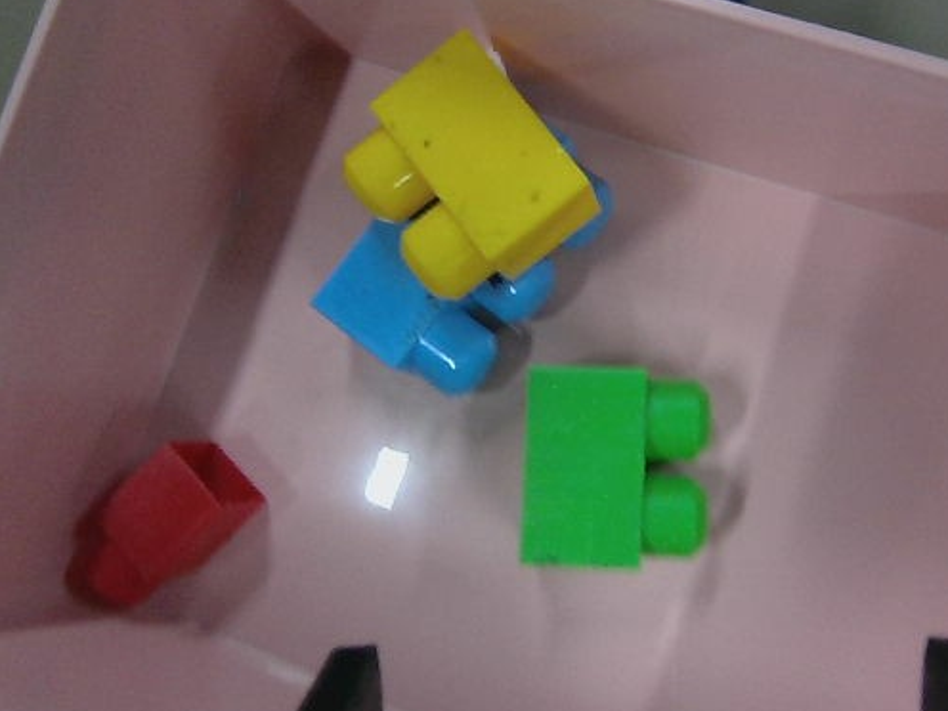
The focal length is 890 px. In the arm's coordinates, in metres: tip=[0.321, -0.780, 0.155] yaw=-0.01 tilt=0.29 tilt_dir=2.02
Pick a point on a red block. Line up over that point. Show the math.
Red block: pixel (188, 499)
Spot straight below the gripper: (675, 573)
Offset right in the image ≈ -0.160 m
Offset up in the image ≈ 0.028 m
Image right, in the arm's axes = (cos(yaw), sin(yaw)) = (cos(-0.01), sin(-0.01)) = (1.000, -0.010)
Image up, in the arm's axes = (-sin(yaw), cos(yaw)) = (0.010, 1.000)
Move = offset right × image right + offset up × image up = -0.160 × (1.000, -0.010) + 0.028 × (0.010, 1.000) = (-0.160, 0.030) m
Target = tip + move = (0.321, -0.780) + (-0.160, 0.030) = (0.161, -0.750) m
Distance to move = √((-0.160)² + 0.030²) = 0.163 m
Lined up before moving (within 0.02 m)? 0.163 ≥ 0.02, so no
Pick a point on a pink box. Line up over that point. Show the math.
Pink box: pixel (914, 260)
Spot straight below the gripper: (675, 573)
Offset right in the image ≈ 0.084 m
Offset up in the image ≈ 0.104 m
Image right, in the arm's axes = (cos(yaw), sin(yaw)) = (cos(-0.01), sin(-0.01)) = (1.000, -0.010)
Image up, in the arm's axes = (-sin(yaw), cos(yaw)) = (0.010, 1.000)
Move = offset right × image right + offset up × image up = 0.084 × (1.000, -0.010) + 0.104 × (0.010, 1.000) = (0.085, 0.103) m
Target = tip + move = (0.321, -0.780) + (0.085, 0.103) = (0.406, -0.677) m
Distance to move = √(0.085² + 0.103²) = 0.134 m
Lined up before moving (within 0.02 m)? 0.134 ≥ 0.02, so no
